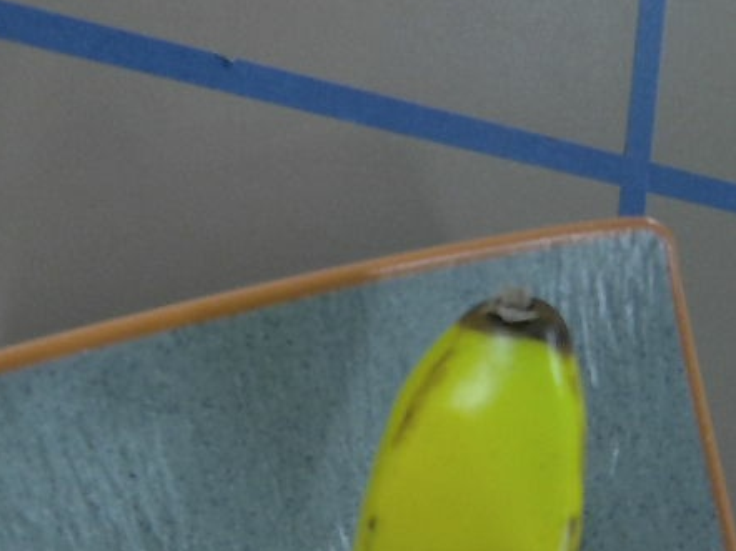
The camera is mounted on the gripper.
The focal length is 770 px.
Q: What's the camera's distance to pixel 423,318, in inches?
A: 6.7 inches, roughly.
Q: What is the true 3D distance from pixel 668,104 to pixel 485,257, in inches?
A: Roughly 5.1 inches.
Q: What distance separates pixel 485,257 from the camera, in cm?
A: Depth: 17.2 centimetres.
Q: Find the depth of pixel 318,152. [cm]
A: 22.4 centimetres from the camera.
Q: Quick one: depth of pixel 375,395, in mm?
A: Its depth is about 167 millimetres.
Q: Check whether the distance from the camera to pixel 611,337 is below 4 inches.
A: no
